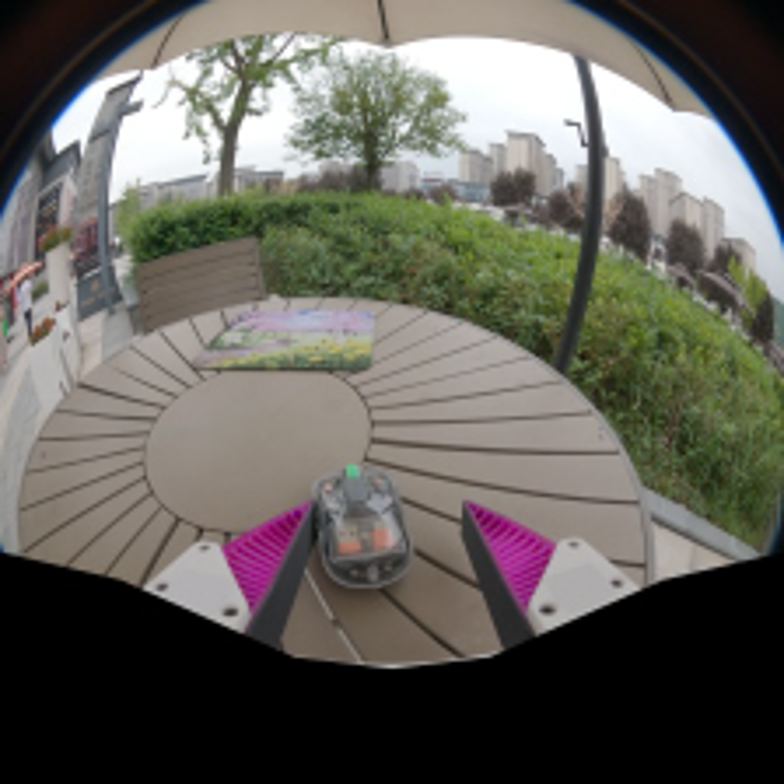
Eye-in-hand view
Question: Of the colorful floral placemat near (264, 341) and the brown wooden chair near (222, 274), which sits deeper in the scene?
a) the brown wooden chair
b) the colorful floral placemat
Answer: a)

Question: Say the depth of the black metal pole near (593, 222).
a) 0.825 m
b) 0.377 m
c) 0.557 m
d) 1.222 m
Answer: c)

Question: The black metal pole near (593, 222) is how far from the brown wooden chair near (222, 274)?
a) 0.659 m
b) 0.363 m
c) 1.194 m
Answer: c)

